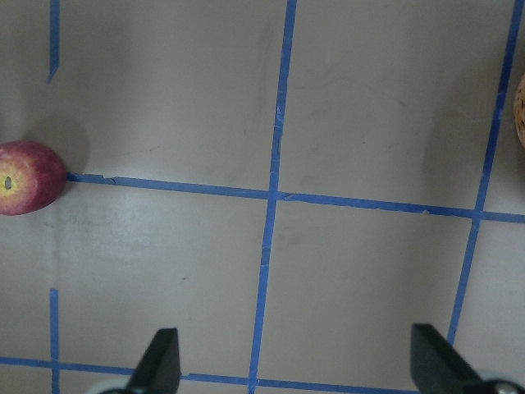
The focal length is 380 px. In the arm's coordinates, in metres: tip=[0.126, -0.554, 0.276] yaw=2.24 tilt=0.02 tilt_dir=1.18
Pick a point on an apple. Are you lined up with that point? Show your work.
Apple: pixel (31, 168)
Where the gripper would land: (272, 216)
Offset right in the picture ≈ -0.232 m
Offset up in the picture ≈ 0.064 m
Picture right, in the arm's axes = (cos(yaw), sin(yaw)) = (cos(2.24), sin(2.24)) = (-0.620, 0.784)
Picture up, in the arm's axes = (-sin(yaw), cos(yaw)) = (-0.784, -0.620)
Move = offset right × picture right + offset up × picture up = -0.232 × (-0.620, 0.784) + 0.064 × (-0.784, -0.620) = (0.094, -0.222) m
New position = tip + move = (0.126, -0.554) + (0.094, -0.222) = (0.220, -0.776) m
Distance to move = √(0.094² + (-0.222)²) = 0.241 m
Lined up (within 0.02 m)? 0.241 ≥ 0.02, so no
